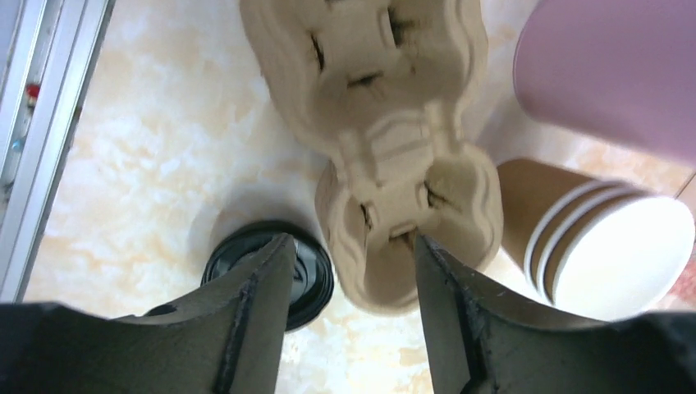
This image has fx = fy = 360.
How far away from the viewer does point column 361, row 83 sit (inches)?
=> 7.7 inches
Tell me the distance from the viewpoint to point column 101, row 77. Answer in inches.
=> 8.1 inches
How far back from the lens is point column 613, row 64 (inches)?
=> 7.4 inches
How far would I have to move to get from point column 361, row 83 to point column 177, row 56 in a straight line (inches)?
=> 4.4 inches
